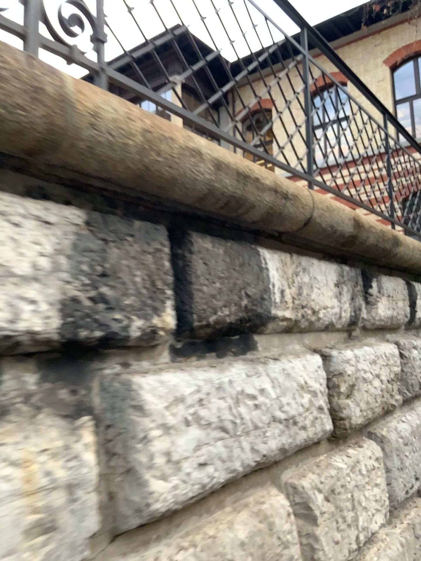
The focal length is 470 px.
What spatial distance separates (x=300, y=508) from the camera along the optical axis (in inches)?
63.1

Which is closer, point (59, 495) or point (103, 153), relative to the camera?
point (59, 495)

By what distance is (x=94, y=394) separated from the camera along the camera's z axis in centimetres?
108

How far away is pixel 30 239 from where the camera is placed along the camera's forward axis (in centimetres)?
97

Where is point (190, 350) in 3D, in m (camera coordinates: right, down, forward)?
(-0.06, 0.23, 1.43)

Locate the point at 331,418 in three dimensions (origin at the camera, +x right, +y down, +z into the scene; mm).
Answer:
(522, 620, 2025)

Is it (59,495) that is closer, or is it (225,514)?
(59,495)

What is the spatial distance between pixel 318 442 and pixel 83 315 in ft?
4.32

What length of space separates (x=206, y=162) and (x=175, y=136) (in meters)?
0.13

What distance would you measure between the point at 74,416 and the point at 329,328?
4.92 ft

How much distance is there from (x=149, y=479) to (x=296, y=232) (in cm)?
115

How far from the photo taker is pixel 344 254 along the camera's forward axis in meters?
2.44

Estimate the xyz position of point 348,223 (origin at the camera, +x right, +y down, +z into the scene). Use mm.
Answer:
(636, -233, 2154)

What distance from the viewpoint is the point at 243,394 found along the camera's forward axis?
57.2 inches

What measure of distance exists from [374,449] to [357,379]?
1.14 feet

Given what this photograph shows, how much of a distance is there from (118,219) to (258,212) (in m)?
0.59

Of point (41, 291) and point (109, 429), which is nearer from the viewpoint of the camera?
point (41, 291)

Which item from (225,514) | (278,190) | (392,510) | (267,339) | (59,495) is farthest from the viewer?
(392,510)

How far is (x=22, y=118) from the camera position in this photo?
0.87 metres

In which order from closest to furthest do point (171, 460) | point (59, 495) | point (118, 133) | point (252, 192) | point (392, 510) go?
1. point (59, 495)
2. point (118, 133)
3. point (171, 460)
4. point (252, 192)
5. point (392, 510)

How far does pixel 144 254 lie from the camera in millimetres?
1245

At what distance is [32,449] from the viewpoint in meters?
0.90

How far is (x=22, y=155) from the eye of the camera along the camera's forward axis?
98 cm
